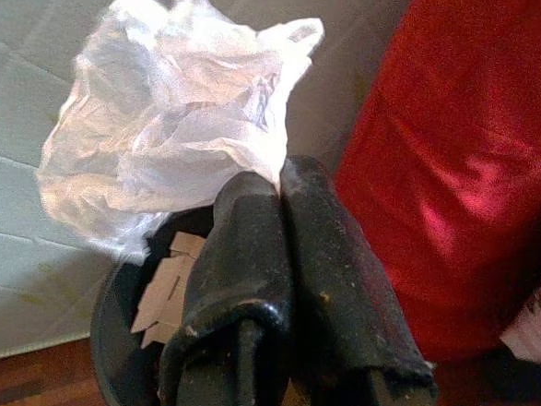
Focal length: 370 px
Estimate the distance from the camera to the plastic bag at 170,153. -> 4.1 inches
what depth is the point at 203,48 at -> 4.0 inches
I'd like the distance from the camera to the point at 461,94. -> 10.2 inches
